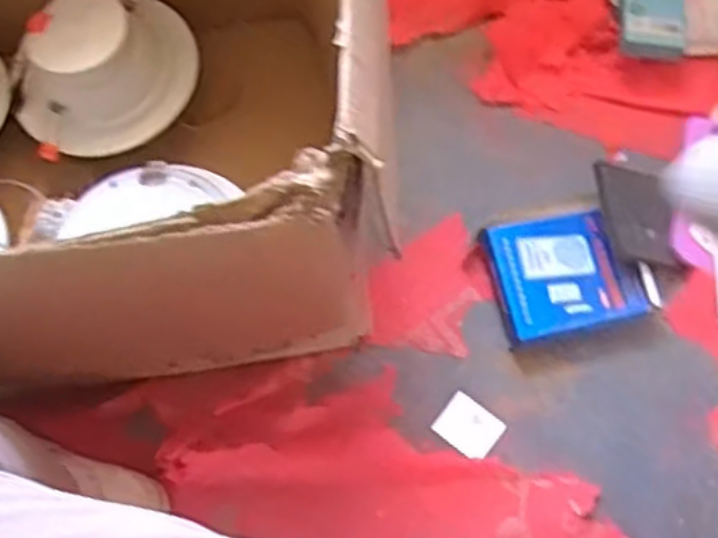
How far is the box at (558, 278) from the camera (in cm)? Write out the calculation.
Edge pixels: (498, 304), (651, 270)
Real size ~ 15.4 cm
Size in pixels = sqrt((651 - 498)**2 + (304 - 270)**2) = 157 px
Focal length ~ 870 px
Distance from the camera = focal length * real size / size in pixels = 870 * 15.4 / 157 = 85.3 cm
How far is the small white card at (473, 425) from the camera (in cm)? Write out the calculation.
Edge pixels: (443, 409), (494, 447)
Real size ~ 5.9 cm
Size in pixels = sqrt((494 - 443)**2 + (447 - 409)**2) = 64 px
Distance from the camera = focal length * real size / size in pixels = 870 * 5.9 / 64 = 80.2 cm
